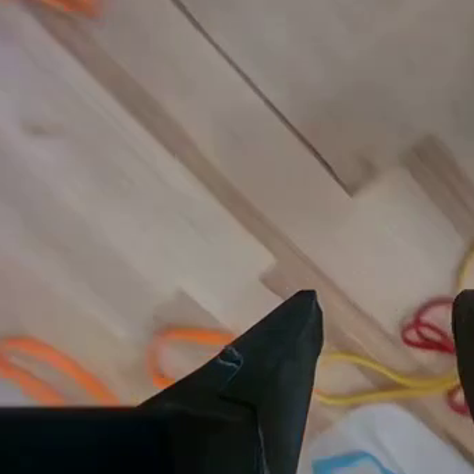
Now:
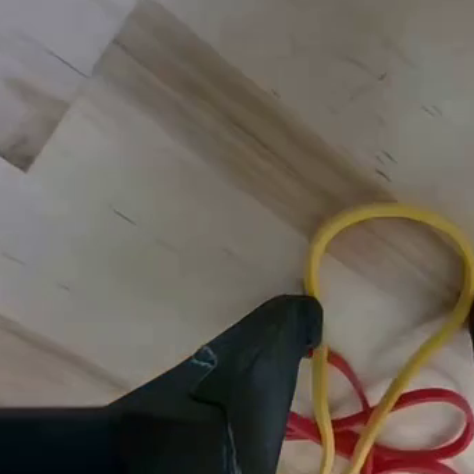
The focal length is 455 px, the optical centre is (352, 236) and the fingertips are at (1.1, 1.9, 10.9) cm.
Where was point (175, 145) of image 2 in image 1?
[426, 198]
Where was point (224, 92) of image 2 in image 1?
[453, 176]
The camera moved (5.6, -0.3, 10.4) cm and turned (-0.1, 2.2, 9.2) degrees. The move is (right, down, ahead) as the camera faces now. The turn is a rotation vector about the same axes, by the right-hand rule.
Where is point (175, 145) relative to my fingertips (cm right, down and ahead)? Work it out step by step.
Same point in image 1: (426, 198)
Lens distortion: small
Corrected for the turn = (426, 198) rotated by (0.1, -2.2, -9.2) degrees = (401, 188)
Parallax in x = 401 - 175 = 226 px
Pixels from centre = 401 - 352 = 49 px
Depth = (focal length * move right - pixels from centre * move ahead) / parallax = (455 * 5.6 - 49 * 10.4) / 226 = (2548 - 509.6) / 226 = 2038.4 / 226 = 9.0 cm
Right of the camera = (x - centre x) * depth / focal length = (175 - 352) * 9.0 / 455 = -3.5 cm
Down from the camera = (y - centre y) * depth / focal length = (145 - 236) * 9.0 / 455 = -1.8 cm
From the fingertips = (right, down, depth) - fingertips = (-3.5, -1.8, 9.0) - (1.1, 1.9, 10.9) = (-4.6, -3.7, -1.9) cm
Between the fingers? no
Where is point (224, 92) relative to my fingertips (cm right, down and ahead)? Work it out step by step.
Same point in image 1: (453, 176)
Lens distortion: small
Corrected for the turn = (453, 176) rotated by (0.1, -2.2, -9.2) degrees = (424, 162)
Parallax in x = 424 - 224 = 200 px
Pixels from centre = 424 - 352 = 72 px
Depth = (focal length * move right - pixels from centre * move ahead) / parallax = (455 * 5.6 - 72 * 10.4) / 200 = (2548 - 748.8) / 200 = 1799.2 / 200 = 9.0 cm
Right of the camera = (x - centre x) * depth / focal length = (224 - 352) * 9.0 / 455 = -2.5 cm
Down from the camera = (y - centre y) * depth / focal length = (92 - 236) * 9.0 / 455 = -2.8 cm
From the fingertips = (right, down, depth) - fingertips = (-2.5, -2.8, 9.0) - (1.1, 1.9, 10.9) = (-3.6, -4.7, -1.9) cm
Between the fingers? no
